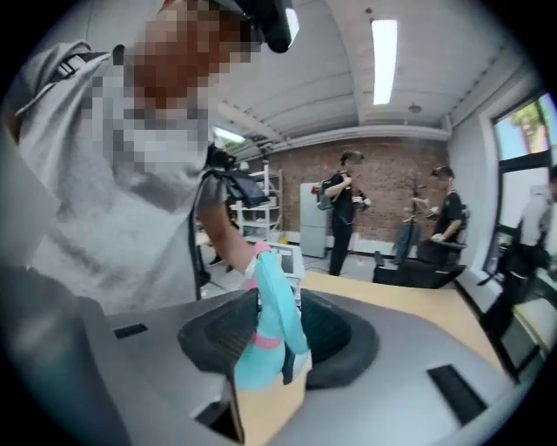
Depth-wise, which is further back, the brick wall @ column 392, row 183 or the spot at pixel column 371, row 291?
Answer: The brick wall @ column 392, row 183.
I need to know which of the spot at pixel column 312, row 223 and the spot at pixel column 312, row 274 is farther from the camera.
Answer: The spot at pixel column 312, row 223.
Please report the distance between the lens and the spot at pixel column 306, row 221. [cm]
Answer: Approx. 237 cm.
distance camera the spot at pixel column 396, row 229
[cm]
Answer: Approx. 203 cm.
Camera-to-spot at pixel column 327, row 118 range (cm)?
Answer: Approx. 190 cm.
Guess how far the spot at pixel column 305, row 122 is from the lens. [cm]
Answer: Approx. 207 cm.
